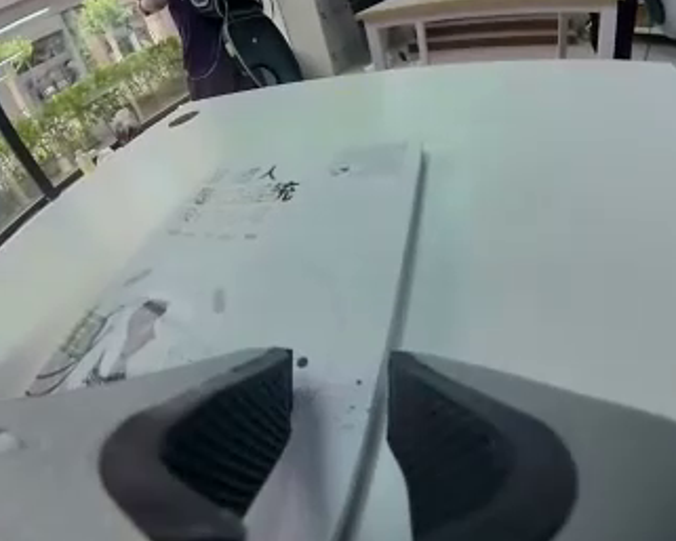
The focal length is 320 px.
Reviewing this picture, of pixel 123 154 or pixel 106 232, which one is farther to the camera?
pixel 123 154

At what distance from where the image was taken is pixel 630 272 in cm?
11.8

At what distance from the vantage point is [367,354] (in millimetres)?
127

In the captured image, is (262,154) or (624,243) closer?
(624,243)

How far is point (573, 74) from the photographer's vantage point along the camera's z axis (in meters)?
0.243

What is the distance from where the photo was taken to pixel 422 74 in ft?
1.046

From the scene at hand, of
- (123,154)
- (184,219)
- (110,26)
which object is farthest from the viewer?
(110,26)

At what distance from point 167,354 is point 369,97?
0.305 m

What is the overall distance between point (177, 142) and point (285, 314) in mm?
363

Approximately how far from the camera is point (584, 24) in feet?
7.395

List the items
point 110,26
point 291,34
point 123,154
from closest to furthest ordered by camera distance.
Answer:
1. point 123,154
2. point 110,26
3. point 291,34

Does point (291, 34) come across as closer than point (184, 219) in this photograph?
No

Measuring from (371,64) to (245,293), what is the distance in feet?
11.769

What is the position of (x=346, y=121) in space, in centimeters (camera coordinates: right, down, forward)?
(0.8, -14.3, 28.1)

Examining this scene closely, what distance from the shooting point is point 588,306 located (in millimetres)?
118

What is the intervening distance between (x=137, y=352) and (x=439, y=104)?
30.3 cm

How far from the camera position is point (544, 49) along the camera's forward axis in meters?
2.348

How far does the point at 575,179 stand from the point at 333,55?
11.342 feet

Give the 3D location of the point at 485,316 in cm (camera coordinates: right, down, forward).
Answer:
(6.3, 2.1, 13.1)

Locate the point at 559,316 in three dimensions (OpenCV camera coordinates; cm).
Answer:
(9.2, 2.3, 12.0)

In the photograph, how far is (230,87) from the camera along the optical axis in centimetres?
115.4

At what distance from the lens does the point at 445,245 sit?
16.1cm

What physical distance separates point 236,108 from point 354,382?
0.434 m
